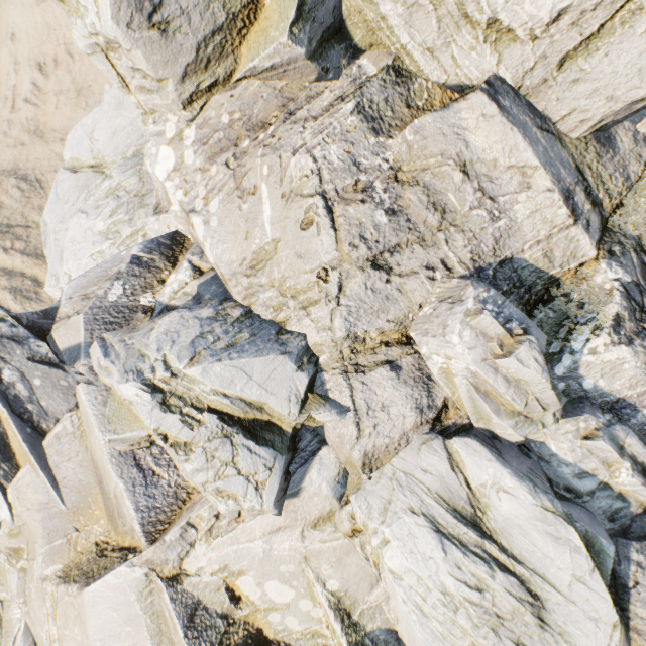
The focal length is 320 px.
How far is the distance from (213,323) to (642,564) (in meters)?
11.7

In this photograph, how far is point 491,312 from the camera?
7504mm

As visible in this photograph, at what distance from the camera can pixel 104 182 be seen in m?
14.3

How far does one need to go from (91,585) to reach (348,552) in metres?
7.16

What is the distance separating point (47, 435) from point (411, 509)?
35.0 feet

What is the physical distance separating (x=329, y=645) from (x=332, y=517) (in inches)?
135

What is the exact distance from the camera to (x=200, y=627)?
8750 mm

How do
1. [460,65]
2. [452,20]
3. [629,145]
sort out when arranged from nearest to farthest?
[452,20] < [460,65] < [629,145]

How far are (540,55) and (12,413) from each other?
57.0ft

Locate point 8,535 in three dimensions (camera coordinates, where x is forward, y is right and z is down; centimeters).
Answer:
(966, -940, 635)

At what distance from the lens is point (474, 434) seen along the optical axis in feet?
27.8

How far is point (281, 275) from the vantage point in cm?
906

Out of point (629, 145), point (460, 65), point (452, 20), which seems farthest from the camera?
point (629, 145)

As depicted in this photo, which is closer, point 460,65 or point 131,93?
point 460,65

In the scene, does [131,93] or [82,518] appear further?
[131,93]

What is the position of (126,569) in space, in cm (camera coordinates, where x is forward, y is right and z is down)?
(891, -542, 681)

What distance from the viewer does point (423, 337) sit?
816 centimetres

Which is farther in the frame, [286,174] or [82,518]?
[82,518]

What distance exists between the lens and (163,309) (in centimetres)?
988

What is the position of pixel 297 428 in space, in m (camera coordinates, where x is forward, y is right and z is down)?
(8.74, -0.70, 2.85)

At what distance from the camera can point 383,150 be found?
882 centimetres

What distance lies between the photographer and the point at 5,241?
19.6 m

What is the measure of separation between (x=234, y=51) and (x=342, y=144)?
429 centimetres
